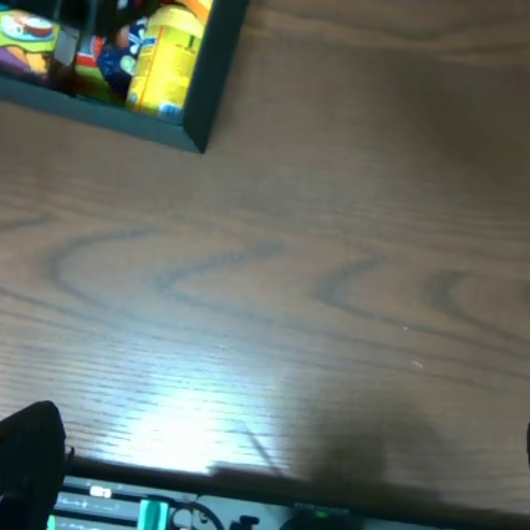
lateral offset of the box located at 212,65 from the gripper fingers?
[A] left by 61 millimetres
[B] right by 61 millimetres
-> A
How far up or down in the gripper frame must the TCP shift to be aligned with the box located at 212,65?
[A] up by 57 millimetres
[B] down by 57 millimetres
-> A
After a 640 millimetres push forward along its pointing axis, is the end effector still shy of the box located at 212,65?
[A] Yes
[B] No
-> B
